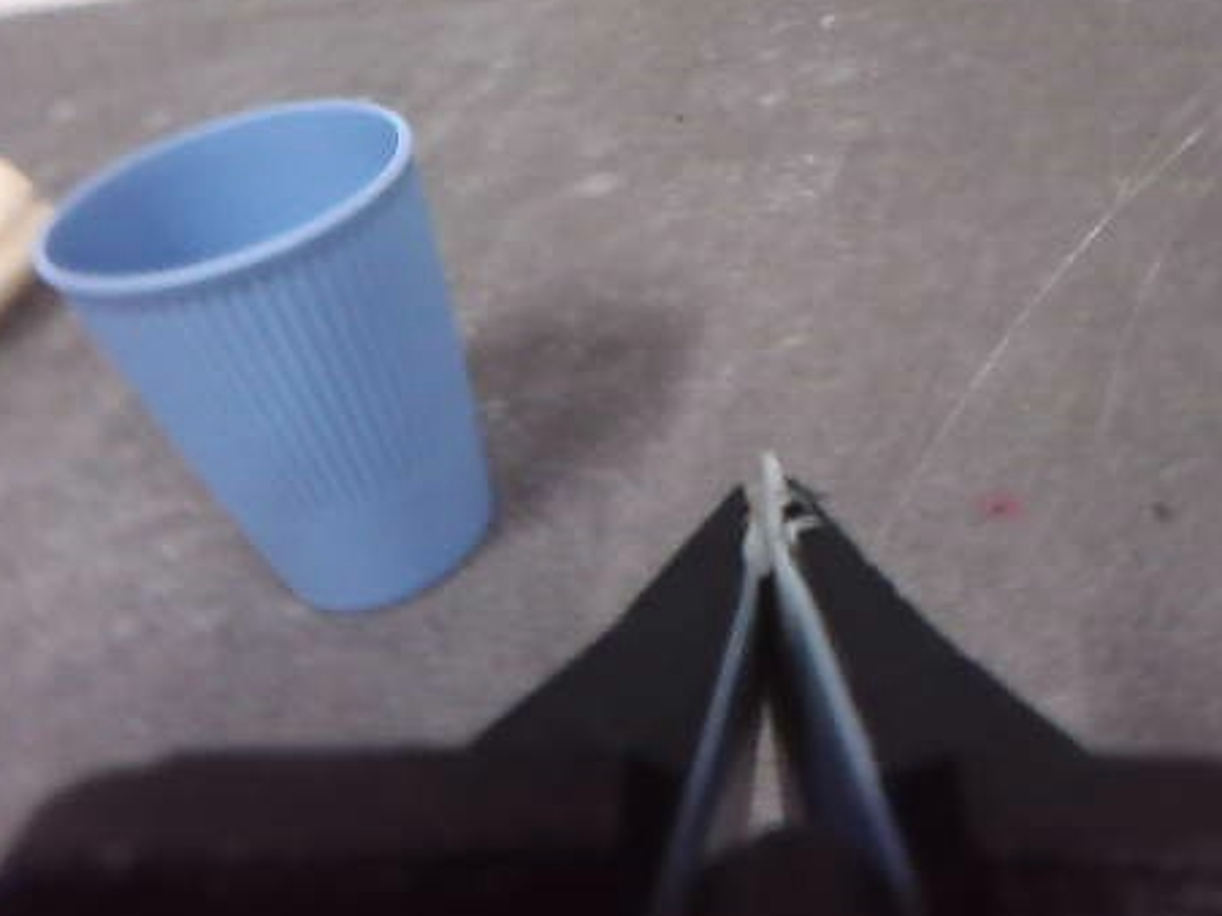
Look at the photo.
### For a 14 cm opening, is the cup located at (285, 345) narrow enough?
Yes

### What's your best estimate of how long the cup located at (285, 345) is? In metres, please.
Around 0.124 m long.

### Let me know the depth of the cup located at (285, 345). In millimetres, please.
The camera is 254 mm from the cup located at (285, 345).

